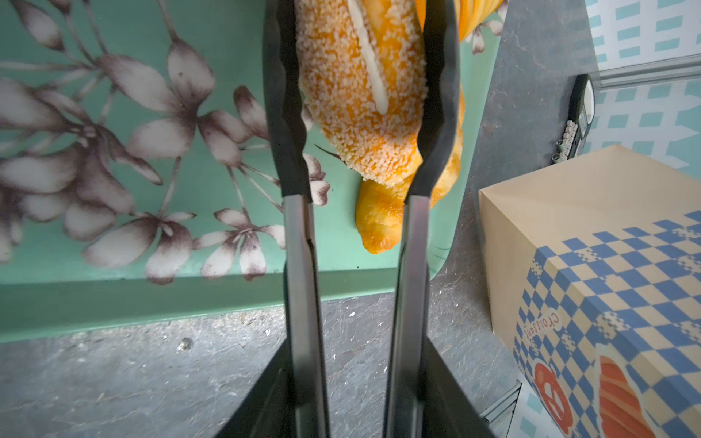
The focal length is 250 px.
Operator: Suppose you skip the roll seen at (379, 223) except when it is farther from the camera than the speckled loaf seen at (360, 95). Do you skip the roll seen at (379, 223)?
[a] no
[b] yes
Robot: a
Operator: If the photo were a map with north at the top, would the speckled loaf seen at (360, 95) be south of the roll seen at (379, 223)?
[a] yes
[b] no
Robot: b
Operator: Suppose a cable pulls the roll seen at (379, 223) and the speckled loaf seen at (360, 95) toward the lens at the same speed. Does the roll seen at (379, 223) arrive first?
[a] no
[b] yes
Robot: a
